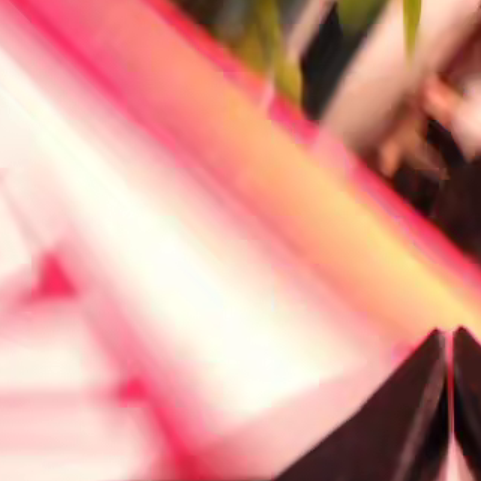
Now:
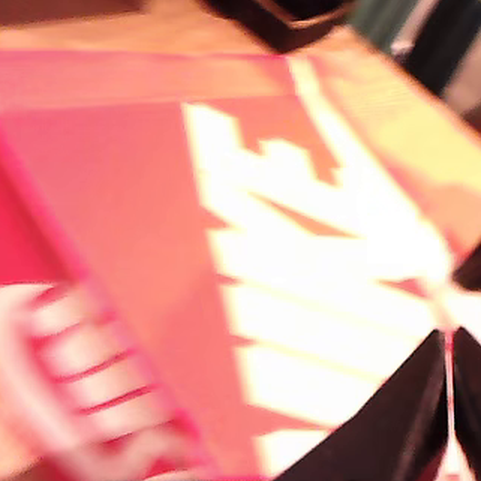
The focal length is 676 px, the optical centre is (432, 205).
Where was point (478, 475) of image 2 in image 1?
on the gripper
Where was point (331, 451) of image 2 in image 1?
on the gripper
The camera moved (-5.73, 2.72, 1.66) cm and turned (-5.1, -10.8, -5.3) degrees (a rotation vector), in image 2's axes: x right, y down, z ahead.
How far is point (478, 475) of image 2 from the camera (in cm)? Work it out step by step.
In image 1: it moves with the camera, so can't triangulate
Depth ~ 9.6 cm
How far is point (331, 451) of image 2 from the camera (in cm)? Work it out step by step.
In image 1: it moves with the camera, so can't triangulate
Depth ~ 8.7 cm
